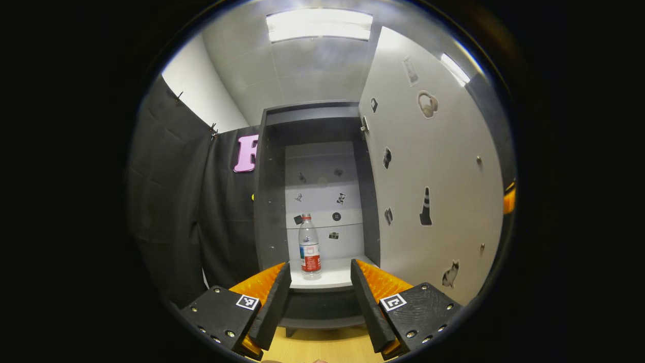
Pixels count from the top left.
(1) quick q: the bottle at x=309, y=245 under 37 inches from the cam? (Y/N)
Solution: Y
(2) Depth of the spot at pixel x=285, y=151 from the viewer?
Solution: about 31.1 inches
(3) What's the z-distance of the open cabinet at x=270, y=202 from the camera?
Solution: about 21.1 inches
